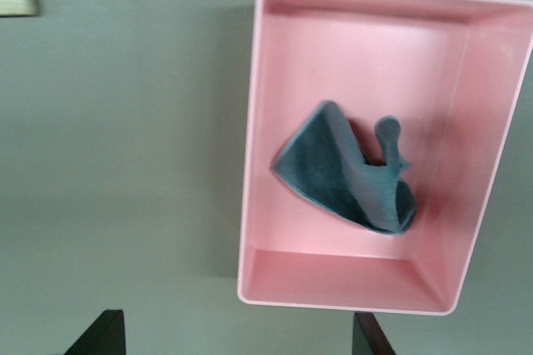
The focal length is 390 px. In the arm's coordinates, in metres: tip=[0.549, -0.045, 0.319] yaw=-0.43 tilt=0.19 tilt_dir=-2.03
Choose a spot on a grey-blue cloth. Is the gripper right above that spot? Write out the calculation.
Grey-blue cloth: at (322, 163)
Where the gripper would land: (257, 149)
Offset right in the picture ≈ 0.078 m
Offset up in the picture ≈ -0.018 m
Picture right, in the arm's axes = (cos(yaw), sin(yaw)) = (cos(-0.43), sin(-0.43)) = (0.909, -0.417)
Picture up, in the arm's axes = (-sin(yaw), cos(yaw)) = (0.417, 0.909)
Move = offset right × picture right + offset up × picture up = 0.078 × (0.909, -0.417) + (-0.018) × (0.417, 0.909) = (0.063, -0.049) m
New position = tip + move = (0.549, -0.045) + (0.063, -0.049) = (0.612, -0.094) m
Length of the move = √(0.063² + (-0.049)²) = 0.080 m
Lined up (within 0.02 m)? 0.080 ≥ 0.02, so no
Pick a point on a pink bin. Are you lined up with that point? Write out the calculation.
Pink bin: at (437, 60)
Where the gripper would land: (257, 149)
Offset right in the picture ≈ 0.203 m
Offset up in the picture ≈ 0.100 m
Picture right, in the arm's axes = (cos(yaw), sin(yaw)) = (cos(-0.43), sin(-0.43)) = (0.909, -0.417)
Picture up, in the arm's axes = (-sin(yaw), cos(yaw)) = (0.417, 0.909)
Move = offset right × picture right + offset up × picture up = 0.203 × (0.909, -0.417) + 0.100 × (0.417, 0.909) = (0.226, 0.006) m
New position = tip + move = (0.549, -0.045) + (0.226, 0.006) = (0.775, -0.039) m
Length of the move = √(0.226² + 0.006²) = 0.226 m
Lined up (within 0.02 m)? 0.226 ≥ 0.02, so no
